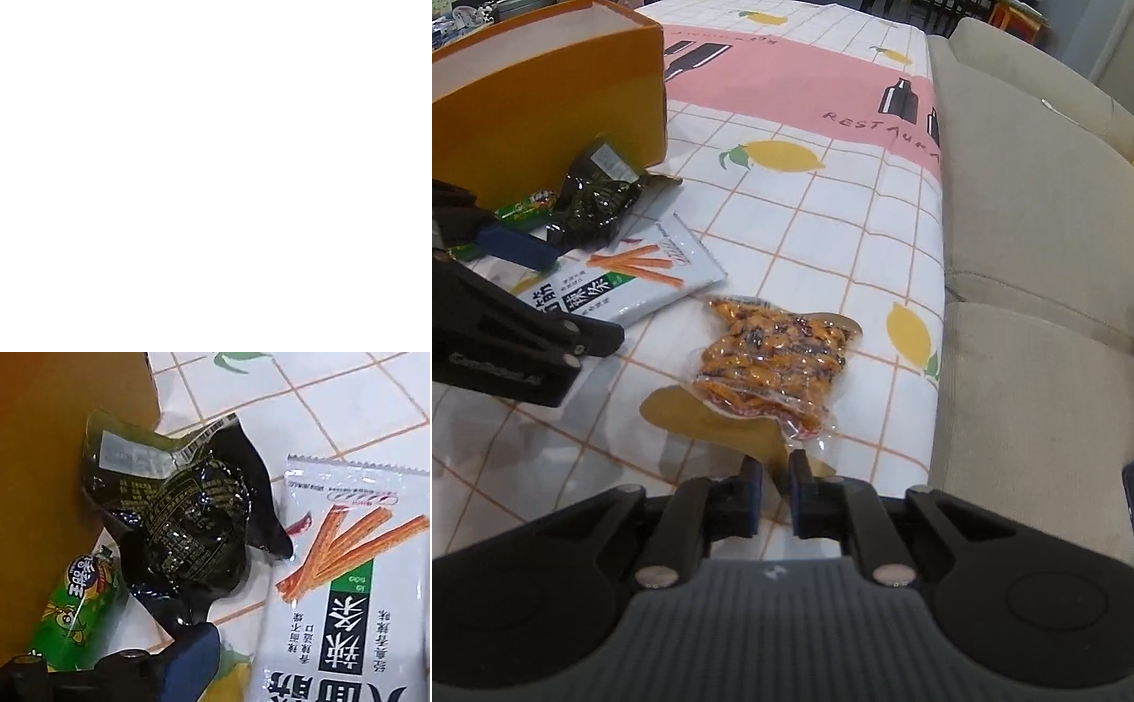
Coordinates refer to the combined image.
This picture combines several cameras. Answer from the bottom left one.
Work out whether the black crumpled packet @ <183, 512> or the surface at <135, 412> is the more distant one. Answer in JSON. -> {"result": "surface at <135, 412>"}
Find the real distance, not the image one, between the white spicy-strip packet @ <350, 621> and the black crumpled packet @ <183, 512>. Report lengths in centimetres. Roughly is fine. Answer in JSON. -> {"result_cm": 7}
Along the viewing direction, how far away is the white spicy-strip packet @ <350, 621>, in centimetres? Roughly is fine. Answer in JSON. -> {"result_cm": 15}
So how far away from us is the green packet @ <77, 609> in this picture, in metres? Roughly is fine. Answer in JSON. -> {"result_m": 0.16}
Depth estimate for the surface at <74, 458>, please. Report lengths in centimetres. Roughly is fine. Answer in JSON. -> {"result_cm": 17}
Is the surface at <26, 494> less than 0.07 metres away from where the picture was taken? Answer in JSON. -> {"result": false}
